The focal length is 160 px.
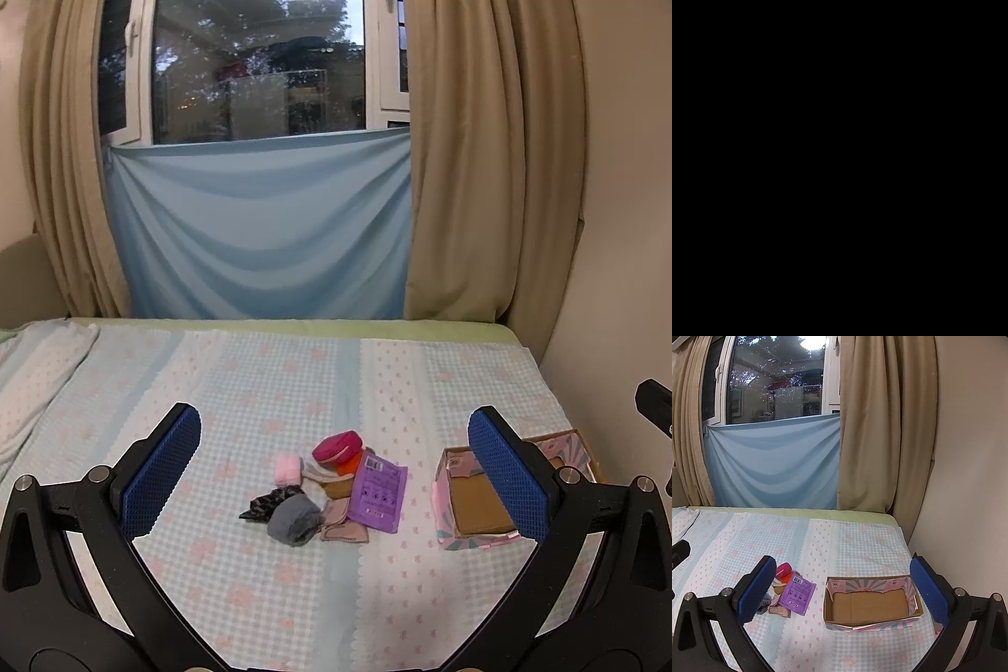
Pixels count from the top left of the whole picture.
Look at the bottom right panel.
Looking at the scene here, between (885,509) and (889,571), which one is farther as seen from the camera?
(885,509)

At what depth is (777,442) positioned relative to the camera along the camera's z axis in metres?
1.019

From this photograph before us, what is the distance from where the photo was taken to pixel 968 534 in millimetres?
501

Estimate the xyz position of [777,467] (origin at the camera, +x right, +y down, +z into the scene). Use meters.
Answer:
(-0.466, -0.279, 1.109)

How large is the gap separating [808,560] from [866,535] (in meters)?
0.340

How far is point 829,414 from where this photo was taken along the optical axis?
922mm

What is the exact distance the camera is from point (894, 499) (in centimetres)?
103.0

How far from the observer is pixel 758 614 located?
1.404 ft

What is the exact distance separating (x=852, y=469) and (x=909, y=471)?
35.1 centimetres

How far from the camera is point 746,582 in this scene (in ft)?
0.227

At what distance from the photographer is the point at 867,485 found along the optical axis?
966mm

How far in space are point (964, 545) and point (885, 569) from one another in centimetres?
38.2

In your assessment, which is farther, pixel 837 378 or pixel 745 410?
pixel 745 410

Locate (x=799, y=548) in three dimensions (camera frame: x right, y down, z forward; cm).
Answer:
(-20.3, 21.7, 74.6)

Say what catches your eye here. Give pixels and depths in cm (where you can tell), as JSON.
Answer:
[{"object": "wall", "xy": [984, 491]}, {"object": "packet", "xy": [796, 593], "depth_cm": 51.4}]

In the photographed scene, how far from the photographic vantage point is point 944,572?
0.624 meters

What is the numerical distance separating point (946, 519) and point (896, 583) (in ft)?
1.413

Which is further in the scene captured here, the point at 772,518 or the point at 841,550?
the point at 772,518
